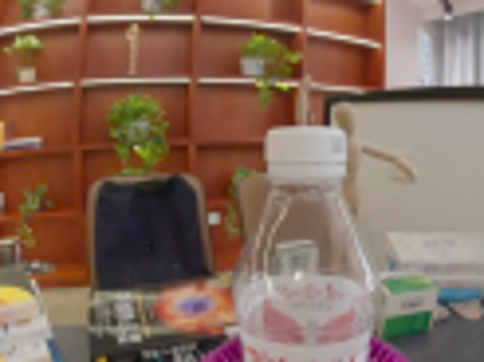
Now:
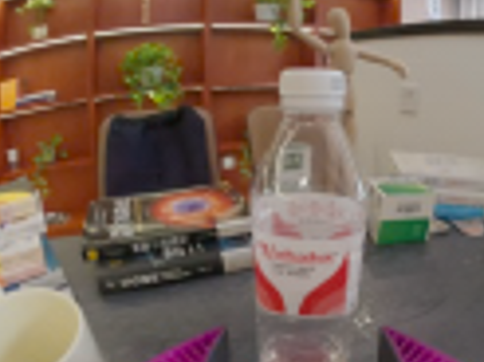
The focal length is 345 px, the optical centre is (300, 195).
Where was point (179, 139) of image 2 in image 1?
[170, 210]
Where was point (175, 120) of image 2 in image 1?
[165, 189]
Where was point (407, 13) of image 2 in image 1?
[391, 66]
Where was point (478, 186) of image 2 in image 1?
[476, 269]
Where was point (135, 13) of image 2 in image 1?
[123, 63]
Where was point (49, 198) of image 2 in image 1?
[33, 248]
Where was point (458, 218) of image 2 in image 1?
[456, 301]
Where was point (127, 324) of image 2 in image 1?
out of view
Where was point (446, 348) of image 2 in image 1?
out of view
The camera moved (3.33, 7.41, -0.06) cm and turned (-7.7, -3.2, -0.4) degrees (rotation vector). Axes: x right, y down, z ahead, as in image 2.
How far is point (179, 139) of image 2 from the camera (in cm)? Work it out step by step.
In image 1: (170, 210)
Lens distortion: too large to triangulate
Depth by eye ≈ 93.5 cm
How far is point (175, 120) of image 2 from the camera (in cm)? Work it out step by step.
In image 1: (165, 189)
Lens distortion: too large to triangulate
Depth by eye ≈ 94.1 cm
